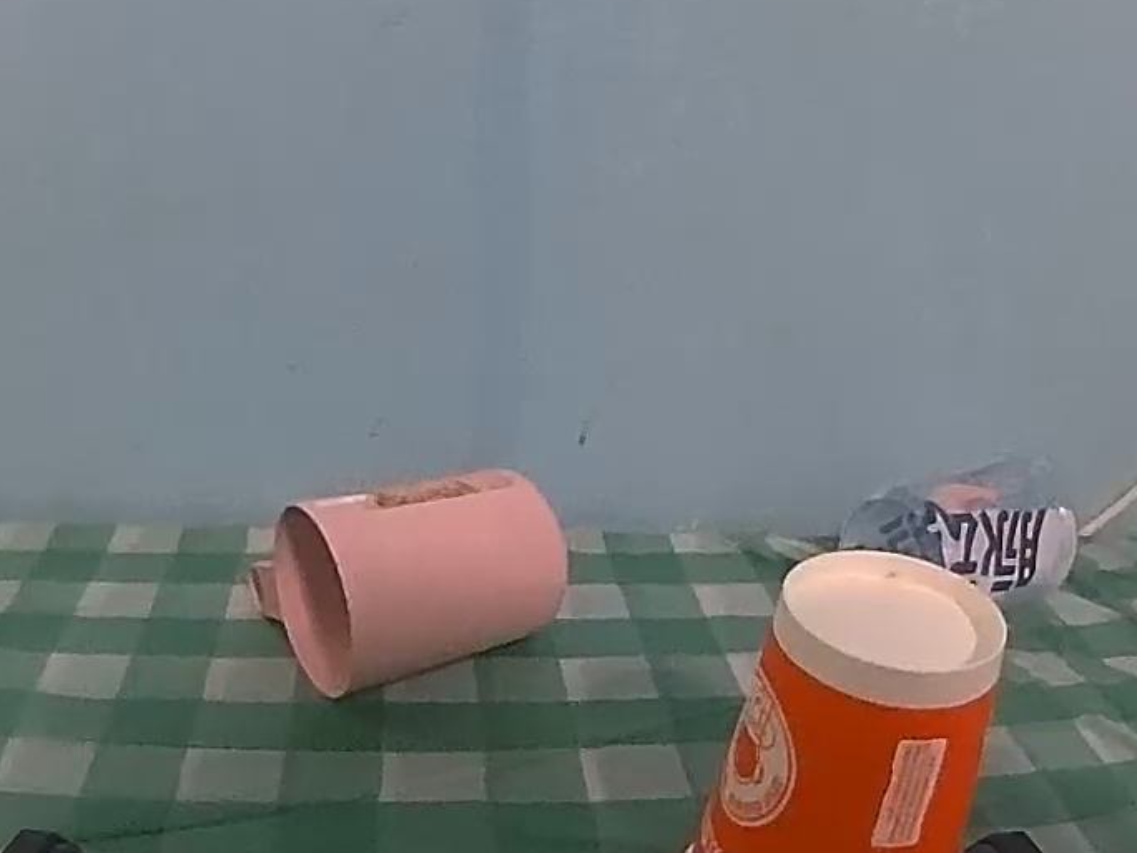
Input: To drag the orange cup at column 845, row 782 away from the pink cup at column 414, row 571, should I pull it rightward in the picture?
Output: yes
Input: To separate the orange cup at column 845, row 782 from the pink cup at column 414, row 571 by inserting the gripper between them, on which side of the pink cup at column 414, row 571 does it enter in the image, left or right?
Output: right
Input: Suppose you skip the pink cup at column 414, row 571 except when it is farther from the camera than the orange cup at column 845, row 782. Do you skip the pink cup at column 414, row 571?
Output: no
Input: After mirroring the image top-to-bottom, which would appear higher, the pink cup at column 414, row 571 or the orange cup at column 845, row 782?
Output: the orange cup
